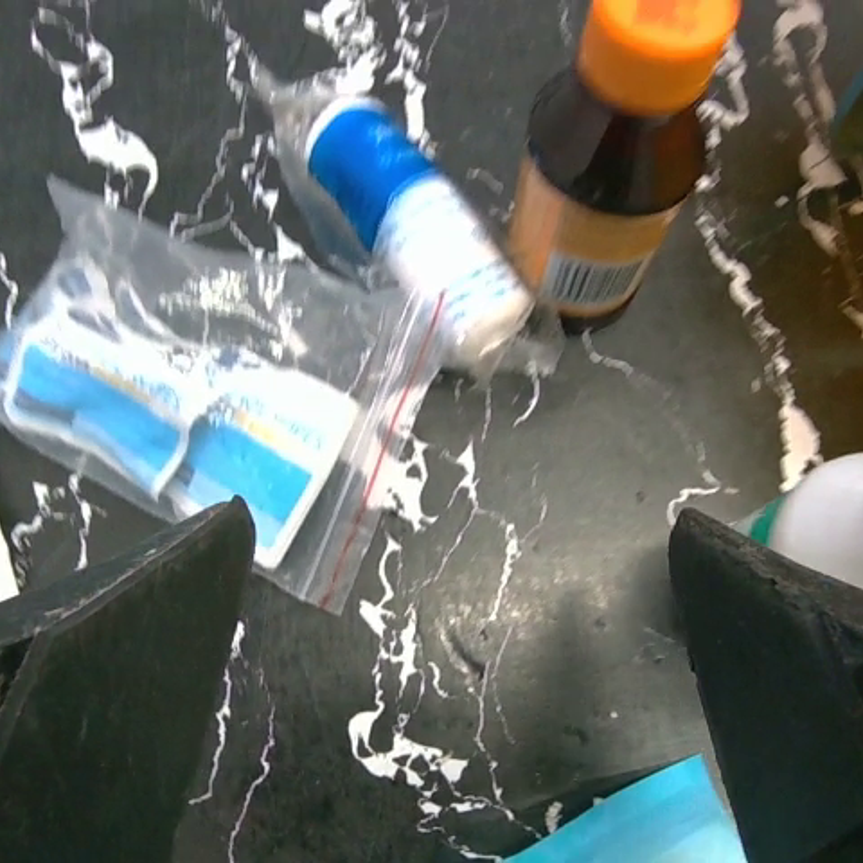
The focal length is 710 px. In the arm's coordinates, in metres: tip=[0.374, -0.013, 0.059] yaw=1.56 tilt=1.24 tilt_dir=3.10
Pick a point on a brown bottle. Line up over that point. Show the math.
Brown bottle: at (615, 148)
Where the gripper would land: (443, 568)
Error right in the image ≈ 0.033 m
Error up in the image ≈ 0.080 m
Image right, in the arm's axes = (cos(yaw), sin(yaw)) = (cos(1.56), sin(1.56)) = (0.011, 1.000)
Image up, in the arm's axes = (-sin(yaw), cos(yaw)) = (-1.000, 0.011)
Move = error right × image right + error up × image up = 0.033 × (0.011, 1.000) + 0.080 × (-1.000, 0.011) = (-0.080, 0.034) m
New position = tip + move = (0.374, -0.013) + (-0.080, 0.034) = (0.294, 0.021) m
Length of the move = √((-0.080)² + 0.034²) = 0.087 m
Lined up already (within 0.02 m)? 0.087 ≥ 0.02, so no
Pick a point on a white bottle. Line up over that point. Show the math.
White bottle: at (409, 214)
Where the gripper would land: (443, 568)
Error right in the image ≈ -0.012 m
Error up in the image ≈ 0.091 m
Image right, in the arm's axes = (cos(yaw), sin(yaw)) = (cos(1.56), sin(1.56)) = (0.011, 1.000)
Image up, in the arm's axes = (-sin(yaw), cos(yaw)) = (-1.000, 0.011)
Move = error right × image right + error up × image up = -0.012 × (0.011, 1.000) + 0.091 × (-1.000, 0.011) = (-0.091, -0.011) m
New position = tip + move = (0.374, -0.013) + (-0.091, -0.011) = (0.283, -0.024) m
Length of the move = √((-0.091)² + (-0.011)²) = 0.092 m
Lined up already (within 0.02 m)? 0.092 ≥ 0.02, so no
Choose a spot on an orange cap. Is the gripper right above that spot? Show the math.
Orange cap: at (648, 53)
Where the gripper would land: (443, 568)
Error right in the image ≈ 0.033 m
Error up in the image ≈ 0.081 m
Image right, in the arm's axes = (cos(yaw), sin(yaw)) = (cos(1.56), sin(1.56)) = (0.011, 1.000)
Image up, in the arm's axes = (-sin(yaw), cos(yaw)) = (-1.000, 0.011)
Move = error right × image right + error up × image up = 0.033 × (0.011, 1.000) + 0.081 × (-1.000, 0.011) = (-0.081, 0.034) m
New position = tip + move = (0.374, -0.013) + (-0.081, 0.034) = (0.293, 0.021) m
Length of the move = √((-0.081)² + 0.034²) = 0.088 m
Lined up (within 0.02 m)? 0.088 ≥ 0.02, so no
